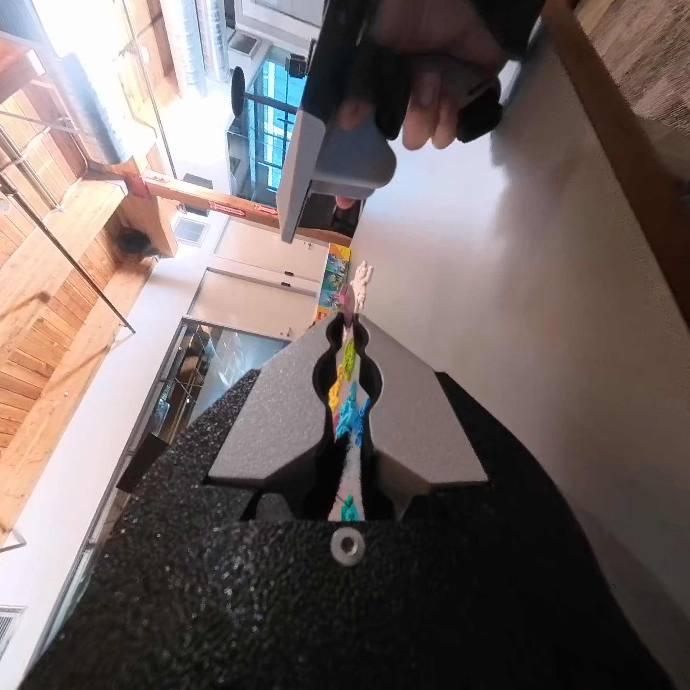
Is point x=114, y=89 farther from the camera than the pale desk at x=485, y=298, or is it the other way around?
point x=114, y=89

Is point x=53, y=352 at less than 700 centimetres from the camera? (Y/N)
Y

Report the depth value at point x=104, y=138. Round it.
~2.37 metres

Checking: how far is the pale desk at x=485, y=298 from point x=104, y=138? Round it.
~3.44 metres

